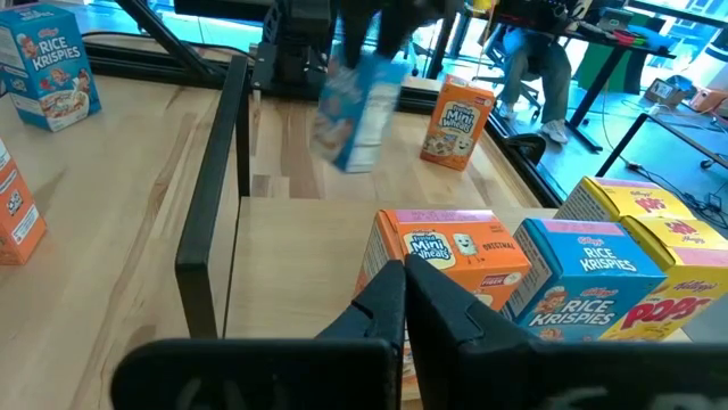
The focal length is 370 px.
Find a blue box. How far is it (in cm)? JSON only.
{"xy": [360, 92], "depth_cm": 36.9}
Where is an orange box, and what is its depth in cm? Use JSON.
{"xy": [466, 101], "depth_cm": 50.7}
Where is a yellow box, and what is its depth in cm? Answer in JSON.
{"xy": [686, 246], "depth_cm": 22.5}
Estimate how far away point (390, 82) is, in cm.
36.9
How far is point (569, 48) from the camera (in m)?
3.46
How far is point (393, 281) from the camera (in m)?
0.08
